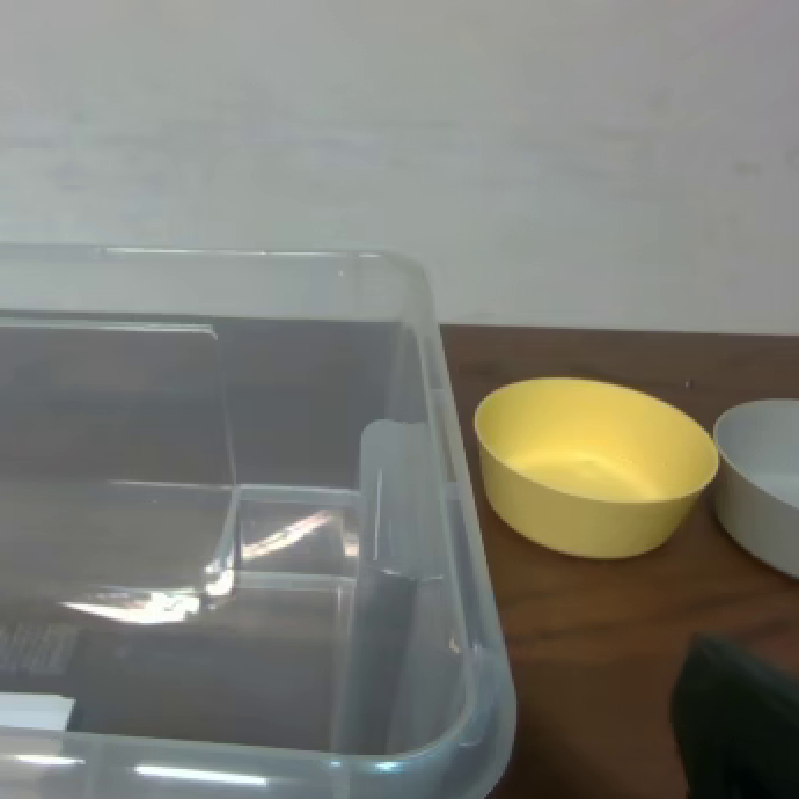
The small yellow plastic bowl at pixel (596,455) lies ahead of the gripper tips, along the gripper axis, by 323mm.
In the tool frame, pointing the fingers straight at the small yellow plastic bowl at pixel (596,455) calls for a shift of 171mm right and 135mm down.
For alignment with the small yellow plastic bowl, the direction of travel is right.
